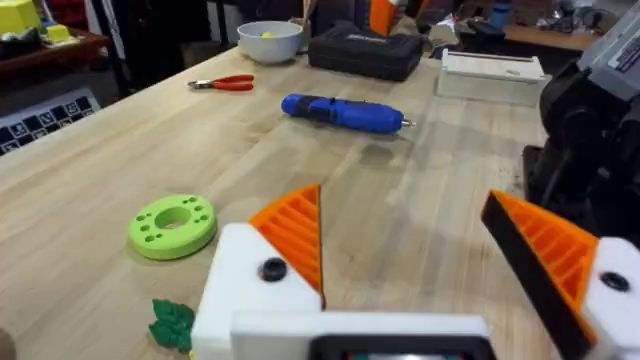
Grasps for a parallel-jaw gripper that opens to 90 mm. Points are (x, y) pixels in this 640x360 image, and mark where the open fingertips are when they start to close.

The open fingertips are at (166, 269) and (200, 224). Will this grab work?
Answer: No

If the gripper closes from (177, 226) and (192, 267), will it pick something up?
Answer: Yes

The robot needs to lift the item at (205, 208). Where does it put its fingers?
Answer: [[159, 276], [177, 225]]

